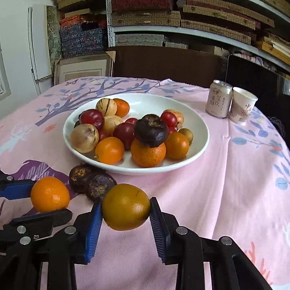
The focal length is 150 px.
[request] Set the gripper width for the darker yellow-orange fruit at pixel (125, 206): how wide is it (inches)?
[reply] 1.4 inches
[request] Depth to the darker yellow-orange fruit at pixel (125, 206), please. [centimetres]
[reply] 10.4 centimetres
